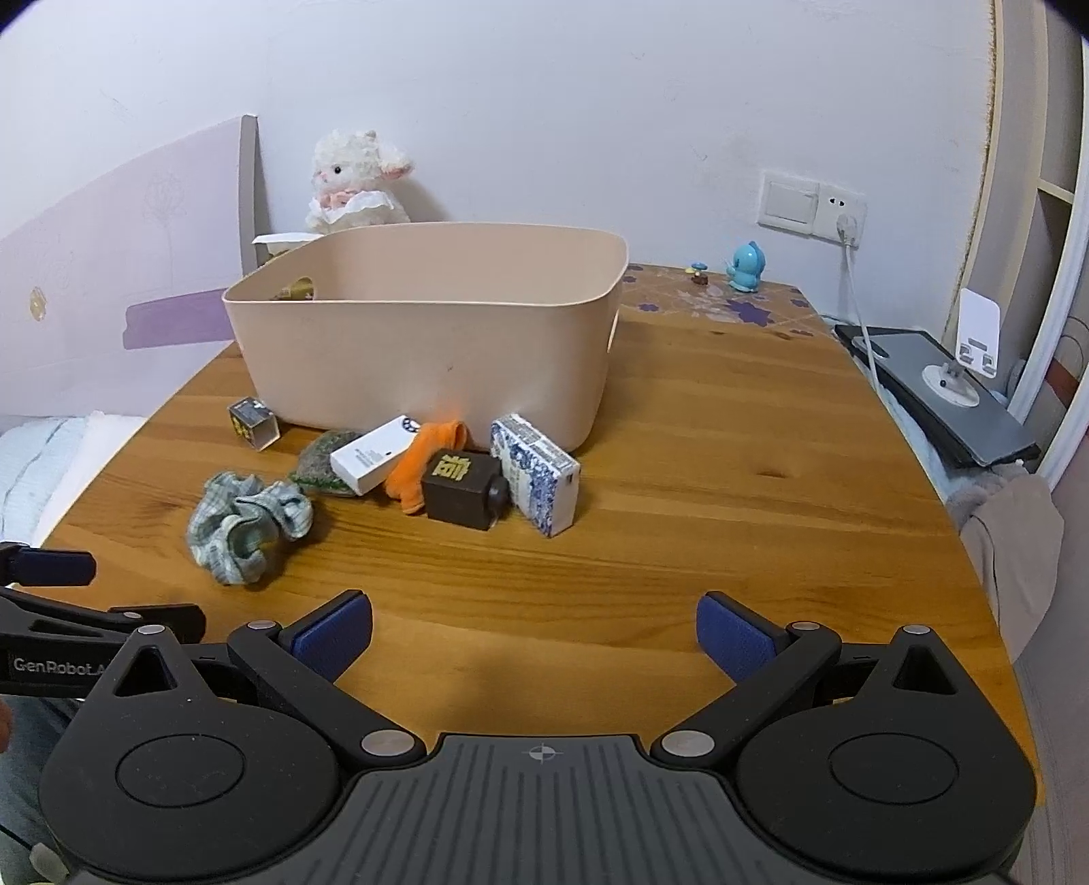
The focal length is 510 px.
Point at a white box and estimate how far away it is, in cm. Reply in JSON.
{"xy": [368, 459], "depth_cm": 28.7}
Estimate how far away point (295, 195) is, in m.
0.651
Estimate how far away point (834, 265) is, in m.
0.629
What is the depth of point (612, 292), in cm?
27.8
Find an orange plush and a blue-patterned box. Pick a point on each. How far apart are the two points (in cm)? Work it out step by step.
Orange plush: at (402, 483), depth ≈ 29.2 cm
Blue-patterned box: at (542, 474), depth ≈ 26.9 cm
Offset in the image plane ≈ 8.3 cm
Depth offset = 29.2 − 26.9 = 2.3 cm
Total distance = √(offset in the image plane² + depth offset²) = √(8.3² + 2.3²) = 8.6 cm
